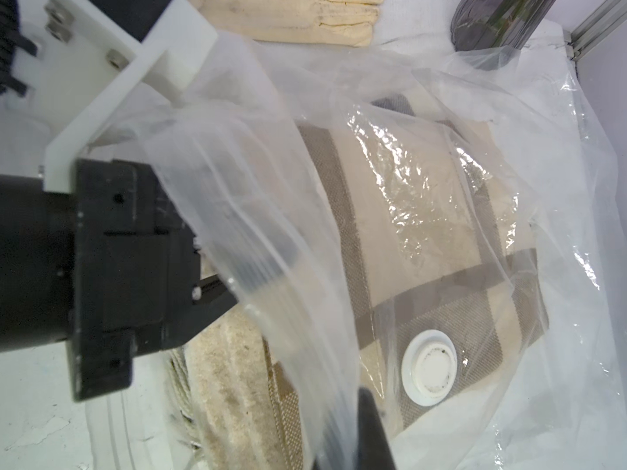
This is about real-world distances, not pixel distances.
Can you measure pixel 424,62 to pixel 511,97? 5.7in
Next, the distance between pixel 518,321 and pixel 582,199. 9.9in
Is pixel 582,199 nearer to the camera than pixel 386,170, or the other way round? pixel 386,170
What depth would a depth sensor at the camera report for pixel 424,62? 15.7in
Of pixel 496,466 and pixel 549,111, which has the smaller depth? pixel 496,466
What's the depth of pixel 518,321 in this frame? 11.8in
